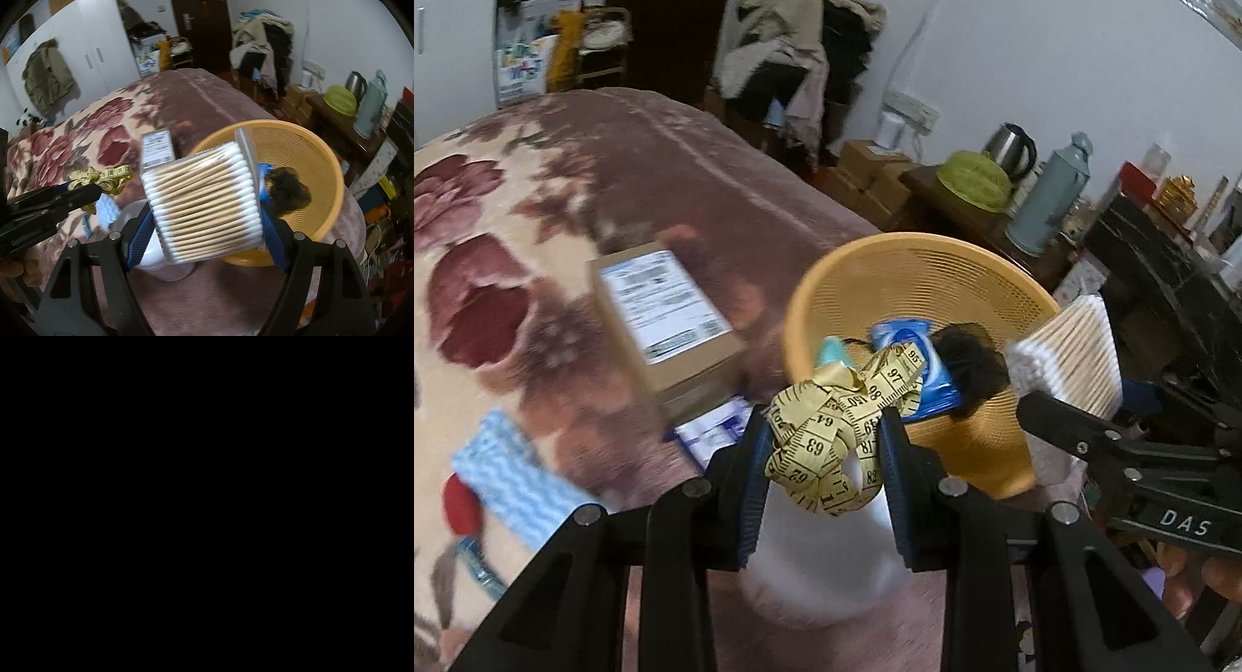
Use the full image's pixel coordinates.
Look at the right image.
Which of these two is further from the camera: the crumpled yellow tape measure near column 833, row 435, point column 1091, row 198?

point column 1091, row 198

Of point column 1124, row 319 and point column 585, row 134, which is a longer way from the camera?

point column 1124, row 319

Point column 834, row 12: more than 200 cm from the lens or not? Return a boolean.

false

Tell me if point column 794, row 37 is nearer to the camera than 200 cm. Return a boolean.

true

Depth estimate for point column 855, row 33, please. A rough figure will do.

roughly 116 cm

What depth would a depth sensor at the camera report for point column 913, row 211? A rough figure will do.

roughly 111 cm

